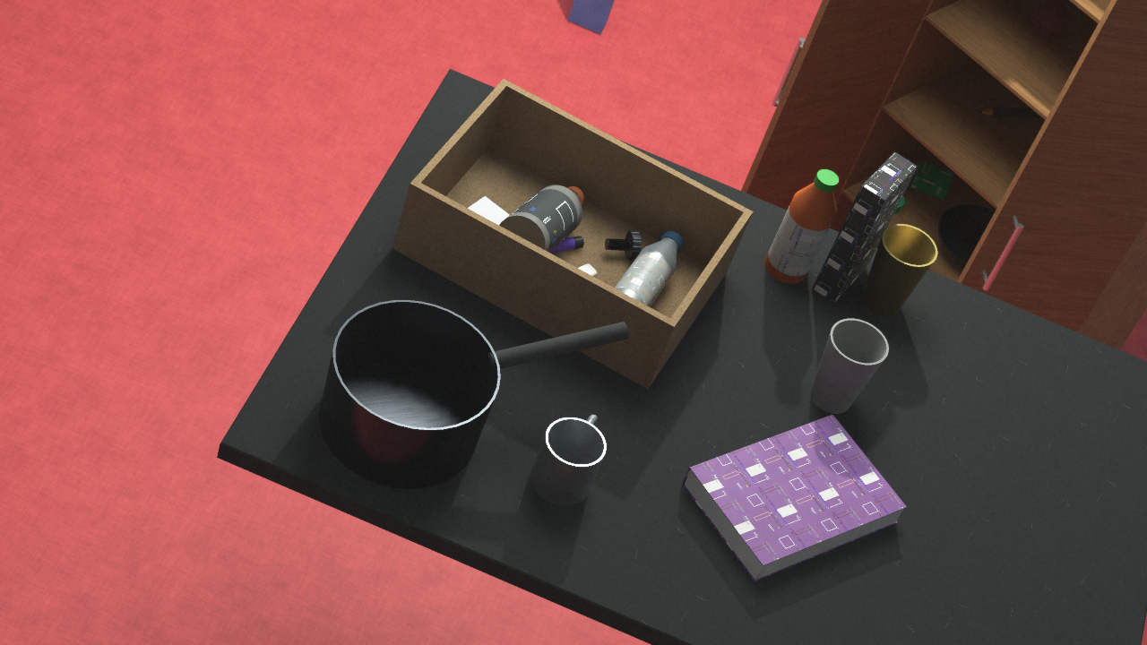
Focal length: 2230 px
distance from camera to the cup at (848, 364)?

Approx. 9.2 feet

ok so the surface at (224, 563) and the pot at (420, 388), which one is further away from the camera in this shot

The surface at (224, 563)

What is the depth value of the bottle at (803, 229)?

Approx. 9.7 feet

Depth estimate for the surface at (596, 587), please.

Approx. 8.5 feet

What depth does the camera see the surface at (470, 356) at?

Approx. 8.9 feet

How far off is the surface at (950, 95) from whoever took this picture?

Approx. 13.8 feet

